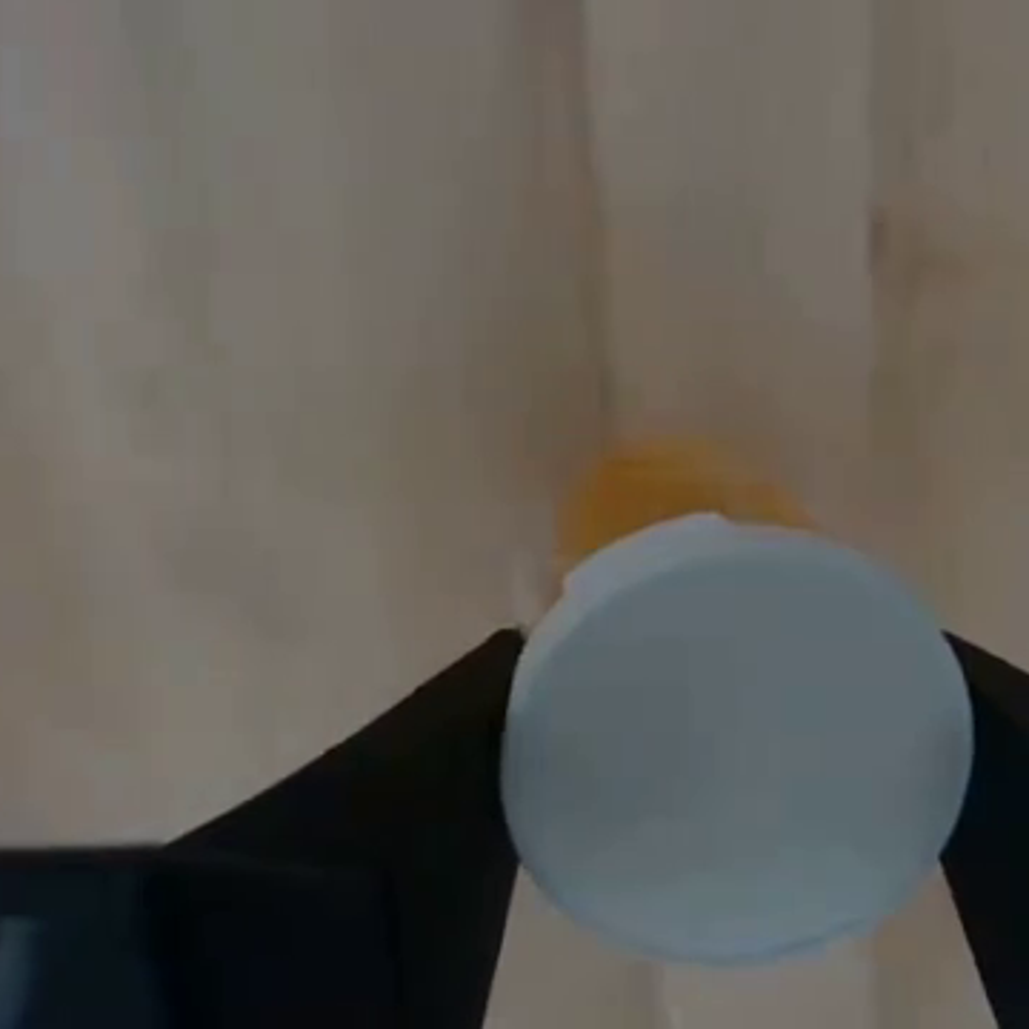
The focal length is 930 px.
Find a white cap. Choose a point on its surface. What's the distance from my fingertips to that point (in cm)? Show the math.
Where the fingertips would meet: at (734, 684), depth ≈ 11.0 cm
White cap: at (741, 730), depth ≈ 8.3 cm
Forward = object depth − fingertip depth = 8.3 − 11.0 = -2.7 cm
Right of the fingertips ≈ -0.2 cm
Down from the fingertips ≈ -0.1 cm
Distance = √(forward² + right² + down²) = √((-2.7)² + (-0.2)² + (-0.1)²) = 2.7 cm
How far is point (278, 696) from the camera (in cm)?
17.7
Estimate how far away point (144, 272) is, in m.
0.155
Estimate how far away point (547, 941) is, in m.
0.196
